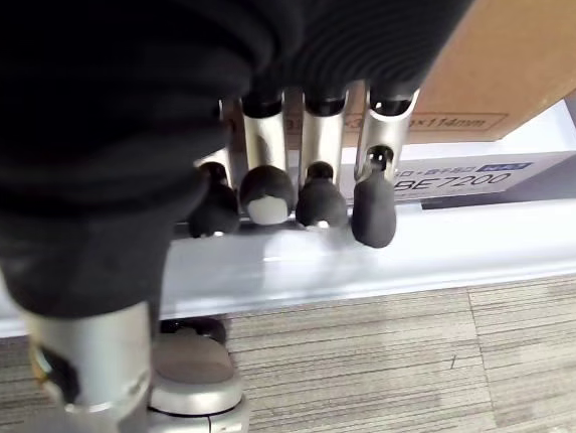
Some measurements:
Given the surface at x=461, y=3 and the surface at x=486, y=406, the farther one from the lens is the surface at x=486, y=406.
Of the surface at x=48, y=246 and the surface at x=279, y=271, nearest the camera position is the surface at x=48, y=246.
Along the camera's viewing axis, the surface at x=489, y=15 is 5 in out.
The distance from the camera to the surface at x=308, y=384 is 21 in.
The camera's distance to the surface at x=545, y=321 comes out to 24 in.
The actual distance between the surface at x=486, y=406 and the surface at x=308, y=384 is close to 12 in.
